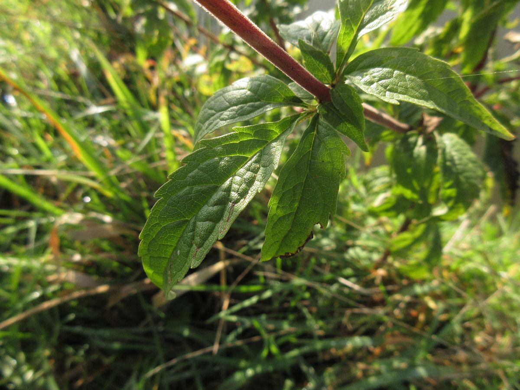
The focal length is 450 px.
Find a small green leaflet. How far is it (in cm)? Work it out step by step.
Location: (207, 198)
Edges: (146, 273), (293, 115)
Span in pixels = √((293 - 146)² + (273 - 115)²) = 216 px
True span ≈ 7.5 cm
Distance = focal length × true span / span in pixels = 450 × 7.5 / 216 = 15.6 cm
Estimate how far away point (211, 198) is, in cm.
15.5
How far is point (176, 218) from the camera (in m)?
0.155
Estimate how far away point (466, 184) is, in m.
0.227
